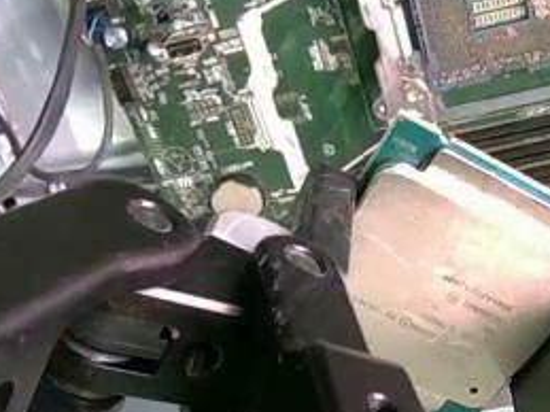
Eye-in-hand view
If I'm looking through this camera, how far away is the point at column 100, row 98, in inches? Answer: About 13.7 inches
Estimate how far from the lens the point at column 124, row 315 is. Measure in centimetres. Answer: About 10.6 centimetres
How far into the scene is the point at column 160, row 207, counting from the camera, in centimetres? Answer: About 11.2 centimetres
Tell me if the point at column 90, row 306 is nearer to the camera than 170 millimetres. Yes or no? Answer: Yes
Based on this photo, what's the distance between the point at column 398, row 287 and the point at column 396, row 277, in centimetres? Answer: About 0.2 centimetres
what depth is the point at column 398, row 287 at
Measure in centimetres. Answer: About 14.4 centimetres
